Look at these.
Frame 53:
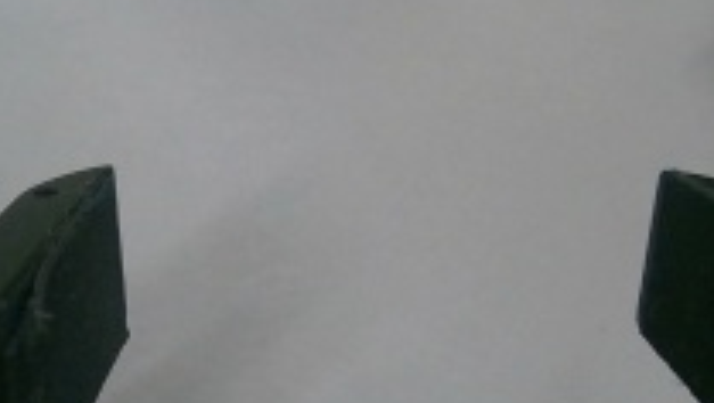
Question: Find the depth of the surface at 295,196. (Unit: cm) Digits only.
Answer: 18.0

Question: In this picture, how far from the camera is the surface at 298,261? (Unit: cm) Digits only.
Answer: 17.1

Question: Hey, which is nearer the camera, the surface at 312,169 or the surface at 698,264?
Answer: surface at 698,264

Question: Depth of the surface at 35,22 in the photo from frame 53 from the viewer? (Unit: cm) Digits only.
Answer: 17.5

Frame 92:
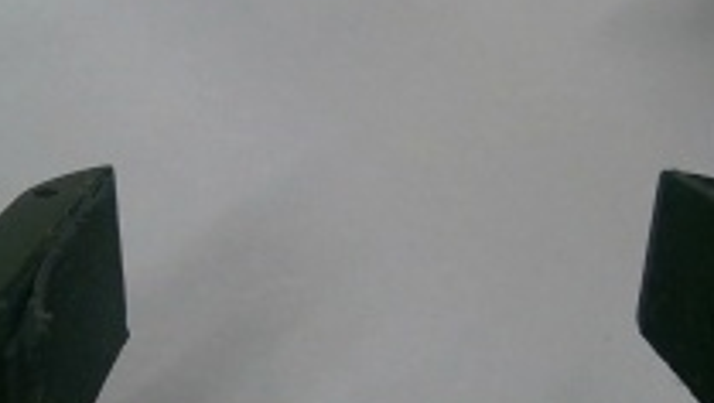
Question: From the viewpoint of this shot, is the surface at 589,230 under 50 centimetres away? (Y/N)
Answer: Y

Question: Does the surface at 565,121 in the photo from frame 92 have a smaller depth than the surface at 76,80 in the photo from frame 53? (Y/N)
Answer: N

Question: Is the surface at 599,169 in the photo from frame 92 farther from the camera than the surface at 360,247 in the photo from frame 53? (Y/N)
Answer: Y

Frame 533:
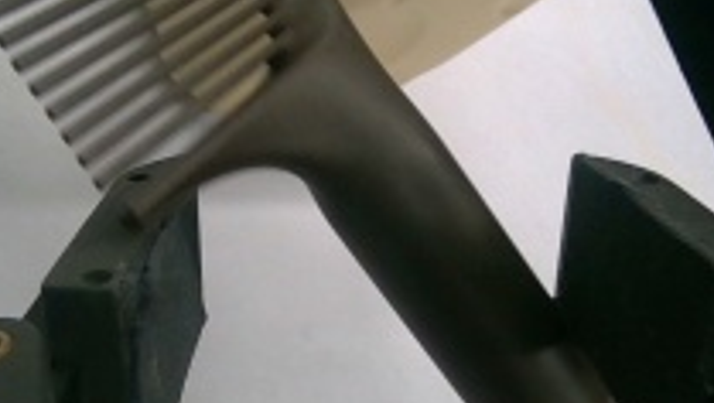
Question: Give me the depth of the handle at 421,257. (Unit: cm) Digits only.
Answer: 10.5

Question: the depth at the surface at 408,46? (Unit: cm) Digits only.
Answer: 19.4

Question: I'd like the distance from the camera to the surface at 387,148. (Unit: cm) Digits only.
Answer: 8.5

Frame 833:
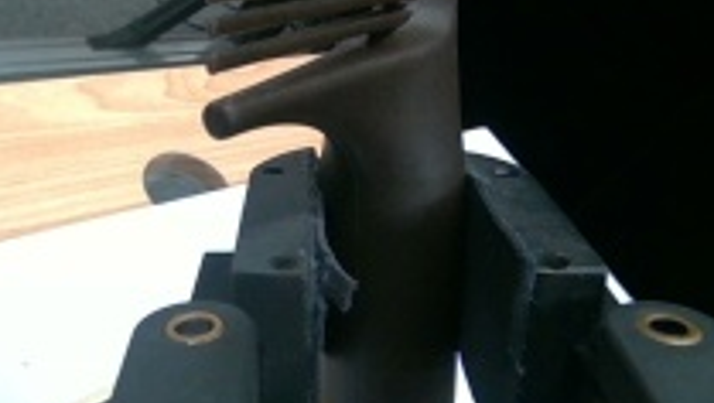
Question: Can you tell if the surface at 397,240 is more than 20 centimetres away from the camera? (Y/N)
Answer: N

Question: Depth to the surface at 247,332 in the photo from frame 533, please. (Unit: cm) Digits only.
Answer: 19.4

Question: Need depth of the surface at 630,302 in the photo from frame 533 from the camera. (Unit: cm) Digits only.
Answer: 9.2

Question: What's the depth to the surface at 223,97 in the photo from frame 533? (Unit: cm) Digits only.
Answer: 8.4

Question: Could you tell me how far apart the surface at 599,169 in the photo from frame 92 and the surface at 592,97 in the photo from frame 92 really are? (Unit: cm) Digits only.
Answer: 3.1

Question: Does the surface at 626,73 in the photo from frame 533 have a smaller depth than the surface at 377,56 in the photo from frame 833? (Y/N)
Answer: N

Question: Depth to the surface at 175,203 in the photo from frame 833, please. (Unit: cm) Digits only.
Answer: 35.4

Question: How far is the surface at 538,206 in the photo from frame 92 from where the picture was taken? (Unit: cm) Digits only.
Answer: 21.3

